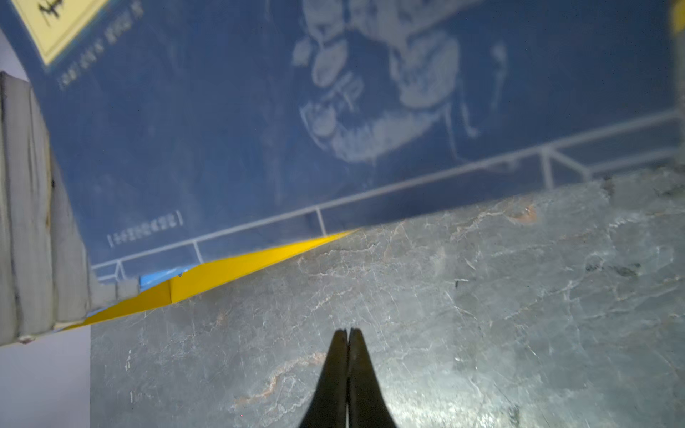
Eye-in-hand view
Depth reading at pixel (153, 91) (centimetres)?
Approximately 8.2 centimeters.
I'd like the distance from the camera to pixel (102, 406). [centimetres]
Approximately 46.4 centimeters.
Roughly how far is pixel (80, 190) from pixel (294, 97) in the actual scene (centimetres)?
Approximately 11.2 centimeters.
